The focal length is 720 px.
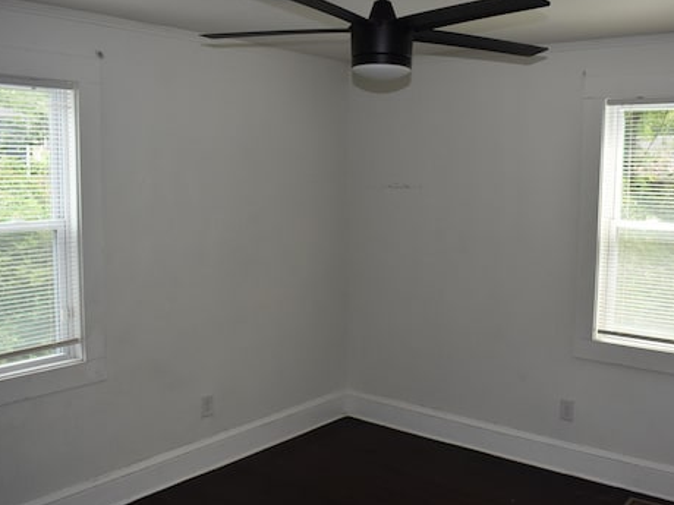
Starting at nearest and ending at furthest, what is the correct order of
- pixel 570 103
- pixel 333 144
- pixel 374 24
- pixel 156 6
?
1. pixel 374 24
2. pixel 156 6
3. pixel 570 103
4. pixel 333 144

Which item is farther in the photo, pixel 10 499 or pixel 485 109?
pixel 485 109

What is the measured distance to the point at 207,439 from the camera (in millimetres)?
4145

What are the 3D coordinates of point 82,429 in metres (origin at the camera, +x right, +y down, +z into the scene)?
(-1.23, 0.86, 3.58)

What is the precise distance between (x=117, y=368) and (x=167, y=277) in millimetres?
529

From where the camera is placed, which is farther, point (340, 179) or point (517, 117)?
point (340, 179)

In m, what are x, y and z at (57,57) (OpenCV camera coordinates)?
(-1.26, -0.88, 3.34)

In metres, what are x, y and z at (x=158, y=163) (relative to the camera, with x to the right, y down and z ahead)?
(-0.92, -0.46, 3.79)

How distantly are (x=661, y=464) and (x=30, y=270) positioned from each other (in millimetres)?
3313

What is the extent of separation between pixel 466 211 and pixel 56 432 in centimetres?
253

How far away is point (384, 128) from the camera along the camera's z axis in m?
4.67

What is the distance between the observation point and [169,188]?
3.85m

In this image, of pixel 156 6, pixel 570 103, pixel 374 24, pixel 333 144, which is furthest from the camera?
pixel 333 144

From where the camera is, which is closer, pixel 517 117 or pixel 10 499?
pixel 10 499

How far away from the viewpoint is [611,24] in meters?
3.33

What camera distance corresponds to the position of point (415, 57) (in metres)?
4.44

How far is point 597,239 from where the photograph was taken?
383 cm

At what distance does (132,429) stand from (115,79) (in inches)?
69.9

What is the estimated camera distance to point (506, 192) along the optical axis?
4164 mm

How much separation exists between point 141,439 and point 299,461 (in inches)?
36.5

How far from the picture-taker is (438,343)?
4537 millimetres

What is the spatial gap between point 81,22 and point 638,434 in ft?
11.5

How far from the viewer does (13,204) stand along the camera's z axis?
3.26 metres
